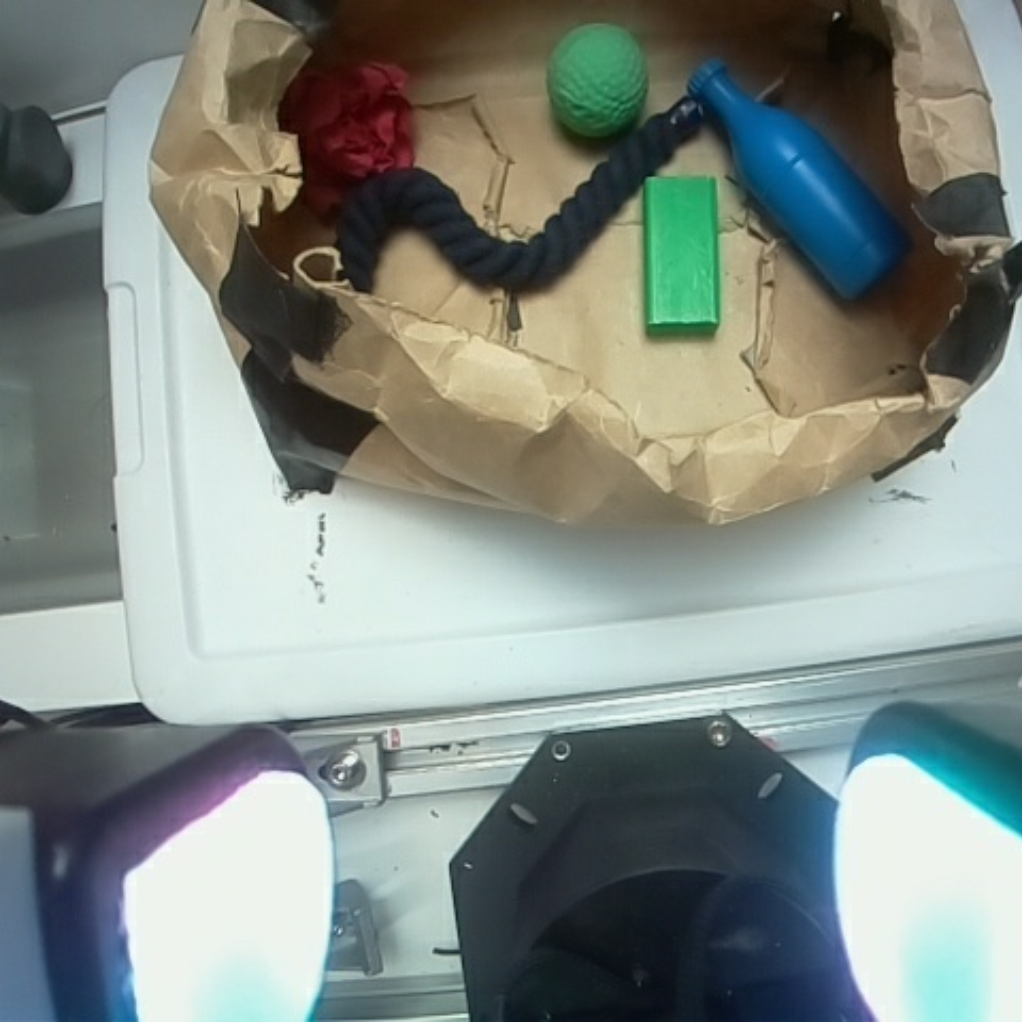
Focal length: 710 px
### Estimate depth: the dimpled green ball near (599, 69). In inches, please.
10.5

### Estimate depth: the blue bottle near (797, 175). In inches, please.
10.3

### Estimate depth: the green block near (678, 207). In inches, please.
11.0

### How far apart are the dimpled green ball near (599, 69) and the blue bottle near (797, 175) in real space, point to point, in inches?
3.4

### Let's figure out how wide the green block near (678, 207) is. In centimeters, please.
2.9

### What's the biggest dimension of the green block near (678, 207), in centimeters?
6.4

